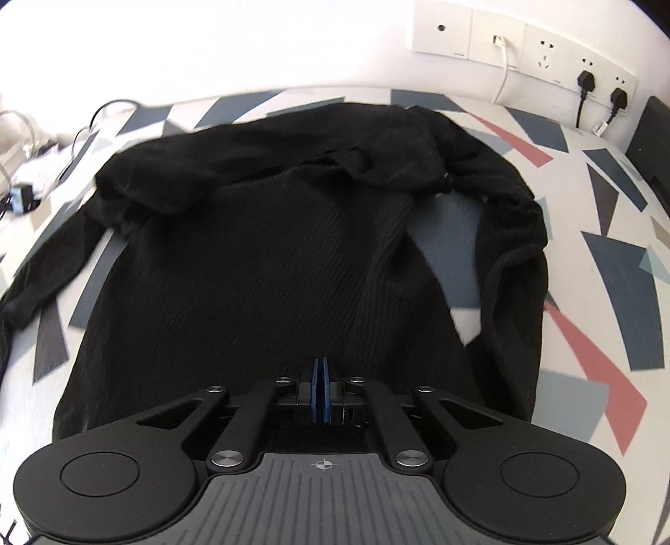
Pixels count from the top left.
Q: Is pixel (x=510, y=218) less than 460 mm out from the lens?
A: Yes.
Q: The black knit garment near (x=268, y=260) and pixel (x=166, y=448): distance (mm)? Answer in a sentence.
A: The vector from the black knit garment near (x=268, y=260) to pixel (x=166, y=448) has a length of 160 mm.
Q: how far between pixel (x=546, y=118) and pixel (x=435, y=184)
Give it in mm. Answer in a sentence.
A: The estimated distance from pixel (x=435, y=184) to pixel (x=546, y=118) is 371 mm.
